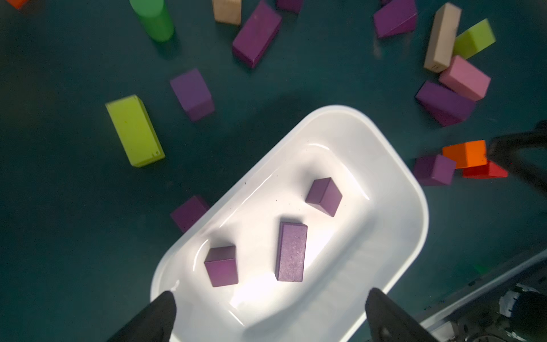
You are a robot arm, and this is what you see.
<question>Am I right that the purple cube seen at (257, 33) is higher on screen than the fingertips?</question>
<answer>Yes.</answer>
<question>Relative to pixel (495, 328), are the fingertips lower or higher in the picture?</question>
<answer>In the picture, the fingertips appear higher than pixel (495, 328).</answer>
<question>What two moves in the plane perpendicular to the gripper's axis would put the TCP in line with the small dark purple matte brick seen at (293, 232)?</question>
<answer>Move 0.026m to the right and 0.054m down.</answer>
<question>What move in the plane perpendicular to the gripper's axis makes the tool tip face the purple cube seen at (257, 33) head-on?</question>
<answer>I'd say 0.014m to the left and 0.132m up.</answer>
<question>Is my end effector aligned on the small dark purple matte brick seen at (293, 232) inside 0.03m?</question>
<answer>no</answer>
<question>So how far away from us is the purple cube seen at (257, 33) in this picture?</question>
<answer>Approximately 0.211m.</answer>
